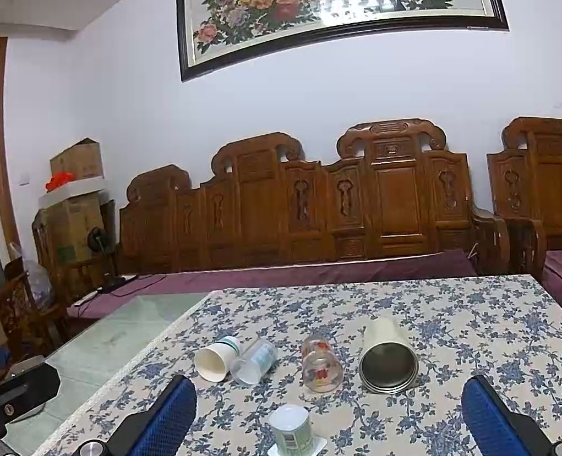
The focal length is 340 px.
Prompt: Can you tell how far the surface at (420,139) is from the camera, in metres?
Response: 1.474m

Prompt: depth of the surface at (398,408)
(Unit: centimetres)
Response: 40.9cm

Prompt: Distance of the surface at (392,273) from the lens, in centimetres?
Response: 127.5cm

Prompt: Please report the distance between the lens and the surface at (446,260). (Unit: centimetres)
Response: 130.2cm

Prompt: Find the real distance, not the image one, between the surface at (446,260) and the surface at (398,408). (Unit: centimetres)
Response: 104.7cm

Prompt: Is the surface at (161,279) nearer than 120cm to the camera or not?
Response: no

